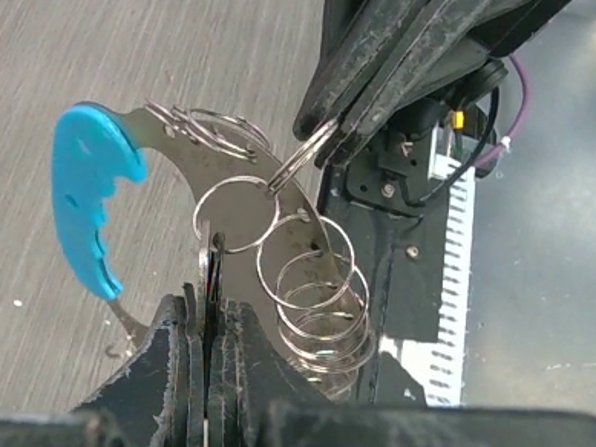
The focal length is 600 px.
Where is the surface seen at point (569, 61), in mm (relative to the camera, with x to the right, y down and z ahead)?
(272, -163, 647)

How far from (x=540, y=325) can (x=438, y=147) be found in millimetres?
171

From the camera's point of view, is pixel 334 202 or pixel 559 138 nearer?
pixel 334 202

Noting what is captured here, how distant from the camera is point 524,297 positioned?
1.693 feet

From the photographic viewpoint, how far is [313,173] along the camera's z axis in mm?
503

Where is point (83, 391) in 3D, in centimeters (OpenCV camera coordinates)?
(-14.1, 11.0, 37.9)

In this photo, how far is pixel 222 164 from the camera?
152 mm

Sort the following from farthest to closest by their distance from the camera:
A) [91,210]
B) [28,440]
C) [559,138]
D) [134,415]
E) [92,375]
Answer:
[559,138]
[92,375]
[91,210]
[134,415]
[28,440]

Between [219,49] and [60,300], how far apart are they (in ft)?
0.847

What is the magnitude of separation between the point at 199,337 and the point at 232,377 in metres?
0.023

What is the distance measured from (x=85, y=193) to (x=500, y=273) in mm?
413

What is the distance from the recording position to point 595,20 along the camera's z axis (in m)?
0.686

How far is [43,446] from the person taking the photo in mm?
32

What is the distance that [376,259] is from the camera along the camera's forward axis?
0.486m

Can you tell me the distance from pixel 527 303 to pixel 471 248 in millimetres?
63

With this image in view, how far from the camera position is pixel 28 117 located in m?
0.441

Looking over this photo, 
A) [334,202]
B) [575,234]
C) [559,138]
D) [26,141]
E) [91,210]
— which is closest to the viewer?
[91,210]

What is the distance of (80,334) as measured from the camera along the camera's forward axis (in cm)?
39.2

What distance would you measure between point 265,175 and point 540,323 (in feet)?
1.388

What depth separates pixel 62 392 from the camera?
374 millimetres

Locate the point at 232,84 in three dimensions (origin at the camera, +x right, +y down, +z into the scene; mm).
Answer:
(-57, -118, 512)

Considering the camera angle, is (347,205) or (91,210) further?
(347,205)

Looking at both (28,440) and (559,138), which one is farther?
(559,138)
